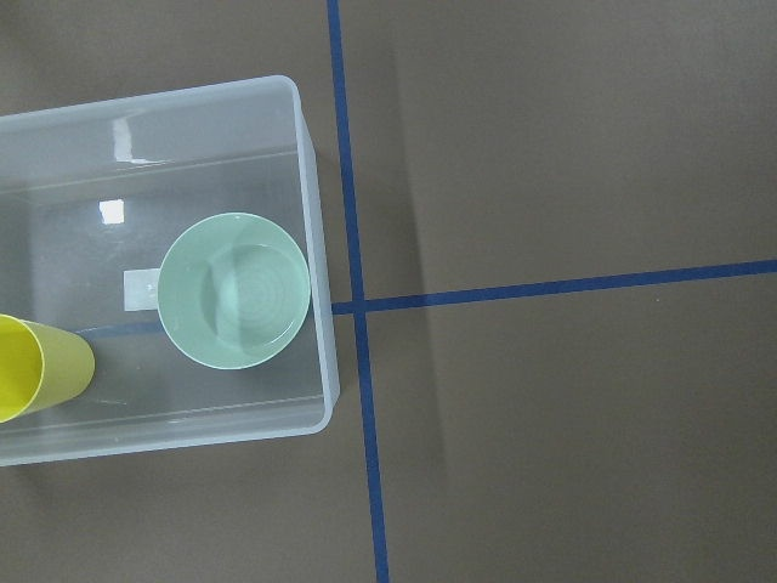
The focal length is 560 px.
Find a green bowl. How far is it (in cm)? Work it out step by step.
Position in the image: (234, 292)
Endpoints: (233, 213), (233, 369)
Apparent span = 369 − 213 = 156 px
Physical span ≈ 12.2 cm
Depth = focal length × physical span ÷ apparent span = 560 × 12.2 ÷ 156 = 43.8 cm
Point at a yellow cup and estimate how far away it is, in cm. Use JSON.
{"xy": [33, 363], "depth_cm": 46.7}
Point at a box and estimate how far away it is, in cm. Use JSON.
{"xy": [317, 232], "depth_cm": 42.4}
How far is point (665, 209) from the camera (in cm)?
46.2
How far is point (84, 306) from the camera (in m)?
0.48
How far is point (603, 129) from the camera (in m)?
0.47
